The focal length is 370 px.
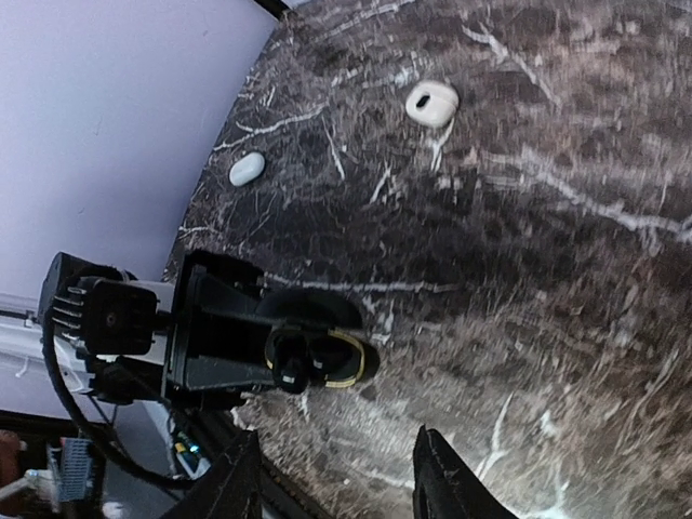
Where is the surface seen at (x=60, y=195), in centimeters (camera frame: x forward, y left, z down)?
(52.0, 48.4, -11.5)

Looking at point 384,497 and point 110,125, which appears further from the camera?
point 110,125

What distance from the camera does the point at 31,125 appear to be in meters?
0.452

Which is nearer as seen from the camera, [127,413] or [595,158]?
[595,158]

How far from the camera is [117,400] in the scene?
427 mm

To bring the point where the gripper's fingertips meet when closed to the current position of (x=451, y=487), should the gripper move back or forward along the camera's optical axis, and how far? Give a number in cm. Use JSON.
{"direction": "back", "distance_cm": 3.0}

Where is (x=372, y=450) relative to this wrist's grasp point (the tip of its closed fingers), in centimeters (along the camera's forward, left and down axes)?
(20.0, -3.2, 11.4)

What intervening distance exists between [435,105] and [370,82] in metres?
0.135

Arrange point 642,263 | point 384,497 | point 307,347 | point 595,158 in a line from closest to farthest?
point 307,347 → point 642,263 → point 595,158 → point 384,497

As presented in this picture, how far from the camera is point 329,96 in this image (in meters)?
0.470

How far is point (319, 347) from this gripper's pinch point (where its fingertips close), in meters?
0.059

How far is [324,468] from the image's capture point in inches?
12.50

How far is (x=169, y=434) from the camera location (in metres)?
0.499

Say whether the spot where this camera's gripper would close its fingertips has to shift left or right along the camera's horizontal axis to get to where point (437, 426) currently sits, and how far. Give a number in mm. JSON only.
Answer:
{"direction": "right", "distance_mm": 80}

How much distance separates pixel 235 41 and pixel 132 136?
298 mm

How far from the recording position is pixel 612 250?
21.6cm

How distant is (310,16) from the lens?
1.916 feet

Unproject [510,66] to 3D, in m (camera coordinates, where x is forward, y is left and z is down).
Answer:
(0.305, -0.174, -0.192)

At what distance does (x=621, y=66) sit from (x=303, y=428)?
1.514ft

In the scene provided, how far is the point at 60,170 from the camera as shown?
50.9cm

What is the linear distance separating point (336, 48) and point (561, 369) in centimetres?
50.8

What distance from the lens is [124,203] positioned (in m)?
0.609

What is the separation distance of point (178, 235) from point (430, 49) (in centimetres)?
52.1

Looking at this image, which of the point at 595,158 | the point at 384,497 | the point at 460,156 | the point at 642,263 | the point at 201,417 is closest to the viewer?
the point at 642,263

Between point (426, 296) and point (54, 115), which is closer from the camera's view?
point (426, 296)

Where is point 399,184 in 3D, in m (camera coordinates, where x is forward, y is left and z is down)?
(0.355, -0.063, -0.075)

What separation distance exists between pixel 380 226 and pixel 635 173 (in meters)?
0.237
